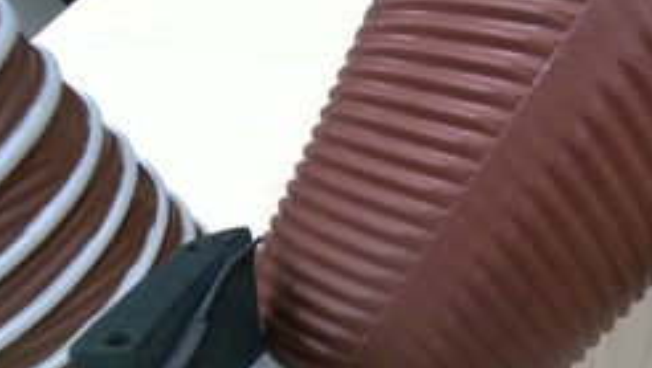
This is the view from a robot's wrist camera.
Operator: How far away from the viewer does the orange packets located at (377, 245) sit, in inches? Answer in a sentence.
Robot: I'd need a view that shows the orange packets, and this one doesn't.
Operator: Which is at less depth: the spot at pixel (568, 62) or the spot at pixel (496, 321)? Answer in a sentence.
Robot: The nearer one is the spot at pixel (568, 62).
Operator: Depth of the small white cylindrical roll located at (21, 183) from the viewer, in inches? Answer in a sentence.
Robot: This photo doesn't show any small white cylindrical roll.
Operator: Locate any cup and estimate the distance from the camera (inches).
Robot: (544, 170), 3.5 inches
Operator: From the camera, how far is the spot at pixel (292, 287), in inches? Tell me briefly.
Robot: Maybe 3.8 inches.
